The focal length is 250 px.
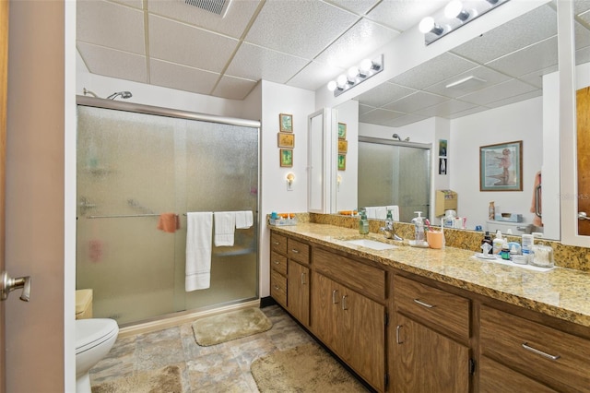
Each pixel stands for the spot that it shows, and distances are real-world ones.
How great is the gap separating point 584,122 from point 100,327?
103 inches

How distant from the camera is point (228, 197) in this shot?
254cm

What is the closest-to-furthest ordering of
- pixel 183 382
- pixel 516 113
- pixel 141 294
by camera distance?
pixel 516 113 → pixel 183 382 → pixel 141 294

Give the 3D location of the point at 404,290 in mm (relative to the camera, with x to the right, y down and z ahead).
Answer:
(530, 454, 1234)

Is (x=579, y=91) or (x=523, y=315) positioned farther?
(x=579, y=91)

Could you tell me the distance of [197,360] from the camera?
5.99ft

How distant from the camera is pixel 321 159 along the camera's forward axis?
274 centimetres

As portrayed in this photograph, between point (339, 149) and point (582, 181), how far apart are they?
175cm

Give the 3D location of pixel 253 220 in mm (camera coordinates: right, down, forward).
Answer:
(-436, 244, 2643)

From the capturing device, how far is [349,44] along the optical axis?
2.04 meters

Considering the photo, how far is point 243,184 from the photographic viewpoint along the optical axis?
8.57 feet

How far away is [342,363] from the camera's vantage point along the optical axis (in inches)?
68.5

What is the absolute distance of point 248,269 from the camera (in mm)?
2672

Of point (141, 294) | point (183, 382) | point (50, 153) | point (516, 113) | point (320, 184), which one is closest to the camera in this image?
point (50, 153)

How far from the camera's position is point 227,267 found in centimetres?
257

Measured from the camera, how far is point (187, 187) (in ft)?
7.80

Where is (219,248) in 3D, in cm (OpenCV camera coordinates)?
(-74, 52, 252)

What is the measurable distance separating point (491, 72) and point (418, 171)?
73cm

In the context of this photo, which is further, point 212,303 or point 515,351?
point 212,303

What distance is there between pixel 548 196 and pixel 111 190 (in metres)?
2.88

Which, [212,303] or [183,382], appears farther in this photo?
[212,303]

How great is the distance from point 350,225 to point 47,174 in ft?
7.08

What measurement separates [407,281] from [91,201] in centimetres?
236
